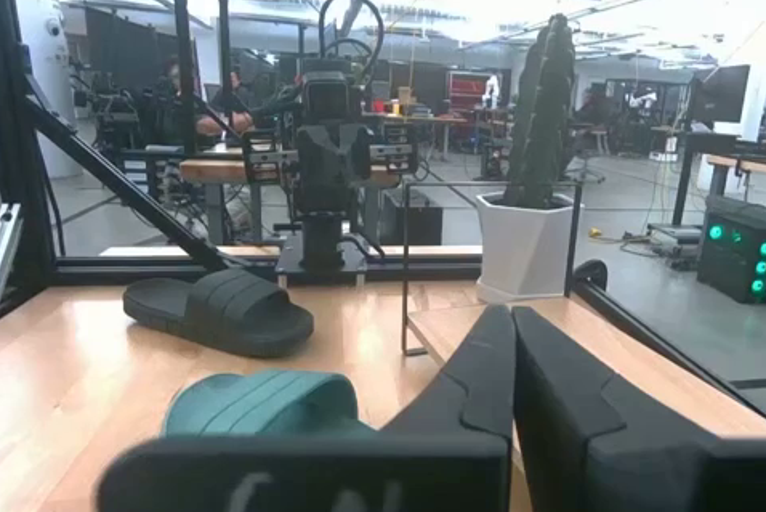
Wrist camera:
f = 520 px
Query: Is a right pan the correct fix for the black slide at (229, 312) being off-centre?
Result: no
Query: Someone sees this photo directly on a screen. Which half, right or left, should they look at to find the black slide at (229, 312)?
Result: left
